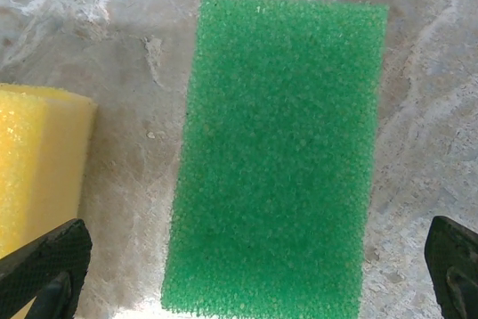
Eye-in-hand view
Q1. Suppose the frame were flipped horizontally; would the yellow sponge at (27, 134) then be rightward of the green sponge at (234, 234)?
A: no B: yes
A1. B

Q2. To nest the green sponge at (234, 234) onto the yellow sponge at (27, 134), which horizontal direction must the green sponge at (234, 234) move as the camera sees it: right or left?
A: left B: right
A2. A

